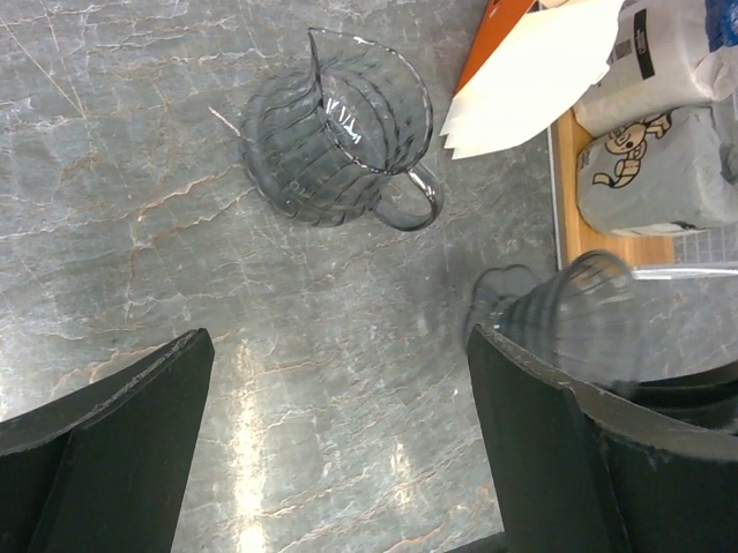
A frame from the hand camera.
are your jaws right of the jug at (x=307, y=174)? Return a boolean. true
Which is it in the photo: is the jug to the left or to the right of the grey bag at (x=672, y=180)? left
In the direction the gripper is pointing, would moving 50 cm take the fingertips beyond the grey bag at (x=672, y=180)? Return a boolean. true
